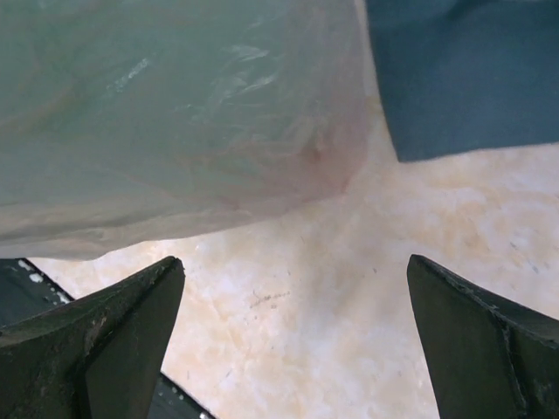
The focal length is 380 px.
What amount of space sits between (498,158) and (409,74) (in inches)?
3.40

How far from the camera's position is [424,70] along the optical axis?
265 millimetres

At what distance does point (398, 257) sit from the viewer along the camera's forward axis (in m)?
0.26

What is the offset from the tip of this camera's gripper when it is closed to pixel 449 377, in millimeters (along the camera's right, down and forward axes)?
(43, 27, -43)

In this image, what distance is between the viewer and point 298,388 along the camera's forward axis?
0.27m

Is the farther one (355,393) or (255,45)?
(255,45)

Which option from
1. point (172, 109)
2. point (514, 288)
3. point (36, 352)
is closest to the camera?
point (36, 352)

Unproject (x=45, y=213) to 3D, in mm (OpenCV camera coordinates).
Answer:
(-195, 3, 329)

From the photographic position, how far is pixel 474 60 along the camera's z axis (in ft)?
0.84

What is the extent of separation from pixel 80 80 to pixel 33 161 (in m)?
0.08

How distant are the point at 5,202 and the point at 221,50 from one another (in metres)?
0.22

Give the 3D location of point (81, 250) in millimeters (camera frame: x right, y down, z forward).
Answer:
(-165, 35, 327)

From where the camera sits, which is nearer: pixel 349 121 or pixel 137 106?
pixel 349 121

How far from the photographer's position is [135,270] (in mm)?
312

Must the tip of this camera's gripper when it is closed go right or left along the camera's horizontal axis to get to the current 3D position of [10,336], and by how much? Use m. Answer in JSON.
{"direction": "left", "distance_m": 0.058}

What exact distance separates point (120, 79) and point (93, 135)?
53 mm

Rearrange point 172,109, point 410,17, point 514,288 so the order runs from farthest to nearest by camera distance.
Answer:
point 172,109, point 410,17, point 514,288

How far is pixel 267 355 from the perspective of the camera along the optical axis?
10.91 inches

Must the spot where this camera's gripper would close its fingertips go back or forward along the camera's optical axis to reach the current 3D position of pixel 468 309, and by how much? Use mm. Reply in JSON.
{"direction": "back", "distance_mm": 55}

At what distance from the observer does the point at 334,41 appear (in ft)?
0.94

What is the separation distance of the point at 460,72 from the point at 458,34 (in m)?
0.03

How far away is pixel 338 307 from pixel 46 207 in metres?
0.26

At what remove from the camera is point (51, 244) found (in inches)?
13.11

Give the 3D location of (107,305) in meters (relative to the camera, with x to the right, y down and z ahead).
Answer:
(-0.042, 0.024, 0.096)

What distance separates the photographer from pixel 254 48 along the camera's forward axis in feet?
0.98

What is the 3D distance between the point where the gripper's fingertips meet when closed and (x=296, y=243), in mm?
131

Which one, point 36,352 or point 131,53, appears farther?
point 131,53
